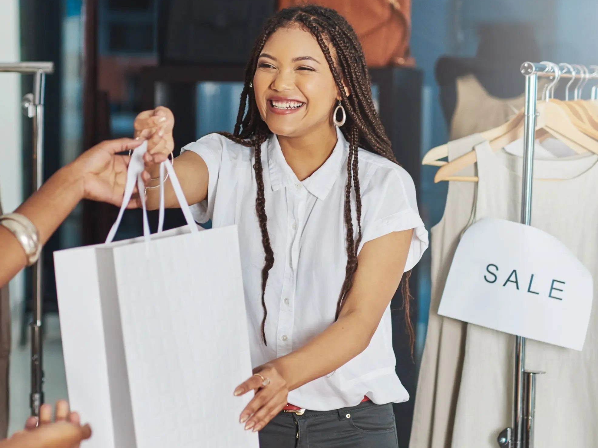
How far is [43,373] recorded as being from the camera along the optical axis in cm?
368

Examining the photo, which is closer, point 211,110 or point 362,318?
point 362,318

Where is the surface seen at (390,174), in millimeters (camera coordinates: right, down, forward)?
(180, -97, 2123)

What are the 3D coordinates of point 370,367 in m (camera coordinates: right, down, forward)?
(0.14, 0.28, 2.12)

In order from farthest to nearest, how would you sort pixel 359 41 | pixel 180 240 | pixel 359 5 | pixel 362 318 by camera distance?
1. pixel 359 5
2. pixel 359 41
3. pixel 362 318
4. pixel 180 240

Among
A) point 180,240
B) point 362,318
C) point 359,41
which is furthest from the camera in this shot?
point 359,41

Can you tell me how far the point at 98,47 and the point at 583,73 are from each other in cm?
172

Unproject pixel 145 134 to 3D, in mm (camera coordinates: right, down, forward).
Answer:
(-246, -143, 1705)

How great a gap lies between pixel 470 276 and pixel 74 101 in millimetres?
1704

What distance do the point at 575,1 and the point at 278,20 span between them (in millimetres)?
1716

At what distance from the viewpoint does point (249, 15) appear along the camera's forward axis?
332 cm

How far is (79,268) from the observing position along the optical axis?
1353 millimetres

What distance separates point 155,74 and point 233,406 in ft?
6.58

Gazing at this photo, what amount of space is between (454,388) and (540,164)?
2.02 feet

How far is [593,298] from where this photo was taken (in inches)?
104

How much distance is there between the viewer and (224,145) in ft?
7.16

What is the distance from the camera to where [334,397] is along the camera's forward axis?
2121 mm

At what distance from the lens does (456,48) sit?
141 inches

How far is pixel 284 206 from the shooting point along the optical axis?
2.14 m

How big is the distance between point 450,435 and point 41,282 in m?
1.55

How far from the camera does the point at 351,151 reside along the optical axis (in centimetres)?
215

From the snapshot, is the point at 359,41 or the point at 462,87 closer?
the point at 359,41

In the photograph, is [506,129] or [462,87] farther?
[462,87]
